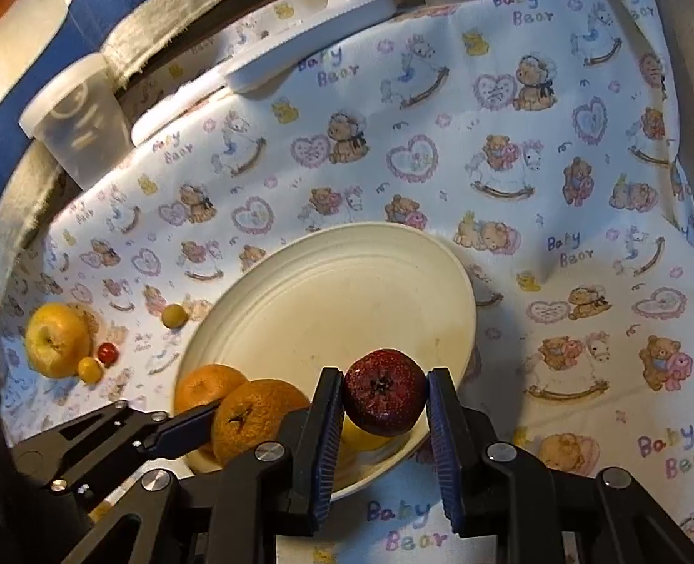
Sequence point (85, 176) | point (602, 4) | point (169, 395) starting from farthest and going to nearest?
point (85, 176)
point (169, 395)
point (602, 4)

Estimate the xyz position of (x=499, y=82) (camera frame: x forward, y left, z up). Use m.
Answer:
(0.207, -0.094, 0.128)

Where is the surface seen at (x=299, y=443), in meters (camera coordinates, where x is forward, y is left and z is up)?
(0.087, 0.012, -0.039)

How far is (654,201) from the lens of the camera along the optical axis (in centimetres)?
22.2

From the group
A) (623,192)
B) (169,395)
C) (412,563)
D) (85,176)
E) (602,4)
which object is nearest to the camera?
(412,563)

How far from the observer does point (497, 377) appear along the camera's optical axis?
18.7 cm

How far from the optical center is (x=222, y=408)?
15.9 centimetres

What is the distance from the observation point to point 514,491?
0.209ft

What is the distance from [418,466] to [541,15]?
26.9 cm

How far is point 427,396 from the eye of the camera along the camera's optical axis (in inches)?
4.55

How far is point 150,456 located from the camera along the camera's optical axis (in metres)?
0.15

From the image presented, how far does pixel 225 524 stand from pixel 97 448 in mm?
121

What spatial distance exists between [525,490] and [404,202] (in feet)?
0.77

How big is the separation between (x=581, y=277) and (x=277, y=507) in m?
0.24

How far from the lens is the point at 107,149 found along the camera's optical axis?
0.952ft

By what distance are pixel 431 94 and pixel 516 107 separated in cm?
5.6

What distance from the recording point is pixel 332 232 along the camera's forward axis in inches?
11.11

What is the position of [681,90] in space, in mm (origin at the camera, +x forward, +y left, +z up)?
(150, -208, 124)

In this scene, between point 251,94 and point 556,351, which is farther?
point 251,94

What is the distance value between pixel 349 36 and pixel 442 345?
7.94 inches

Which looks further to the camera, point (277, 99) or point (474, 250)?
point (474, 250)

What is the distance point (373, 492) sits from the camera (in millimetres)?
160

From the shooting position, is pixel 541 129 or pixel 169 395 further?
pixel 169 395
